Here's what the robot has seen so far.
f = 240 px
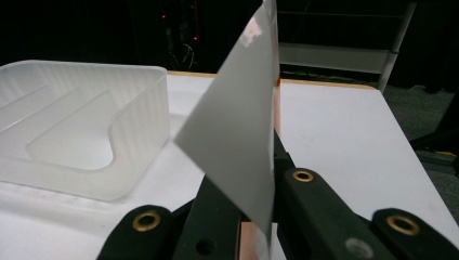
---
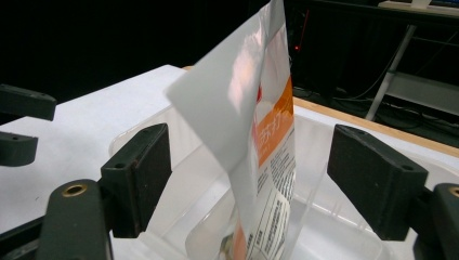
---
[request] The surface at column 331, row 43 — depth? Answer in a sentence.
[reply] The camera's distance to the surface at column 331, row 43 comes out to 1547 mm.
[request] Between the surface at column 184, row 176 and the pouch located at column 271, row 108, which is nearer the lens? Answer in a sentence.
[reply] Weighing the pouch located at column 271, row 108 against the surface at column 184, row 176 for camera distance, the nearer is the pouch located at column 271, row 108.
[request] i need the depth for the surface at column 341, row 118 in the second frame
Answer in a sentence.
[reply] The surface at column 341, row 118 in the second frame lies at roughly 415 mm from the camera.
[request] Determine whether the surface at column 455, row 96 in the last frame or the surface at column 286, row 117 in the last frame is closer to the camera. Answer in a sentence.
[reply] Comparing how far the surface at column 455, row 96 in the last frame and the surface at column 286, row 117 in the last frame are from the camera, the nearer is the surface at column 286, row 117 in the last frame.
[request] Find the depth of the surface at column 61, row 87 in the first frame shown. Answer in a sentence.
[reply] The depth of the surface at column 61, row 87 in the first frame shown is 329 mm.
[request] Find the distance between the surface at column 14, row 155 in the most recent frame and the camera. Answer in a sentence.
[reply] The depth of the surface at column 14, row 155 in the most recent frame is 154 mm.
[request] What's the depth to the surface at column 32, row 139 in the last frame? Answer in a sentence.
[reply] The depth of the surface at column 32, row 139 in the last frame is 159 mm.
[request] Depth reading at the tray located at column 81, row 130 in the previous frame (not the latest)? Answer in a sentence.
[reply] The tray located at column 81, row 130 in the previous frame (not the latest) is at a depth of 276 mm.
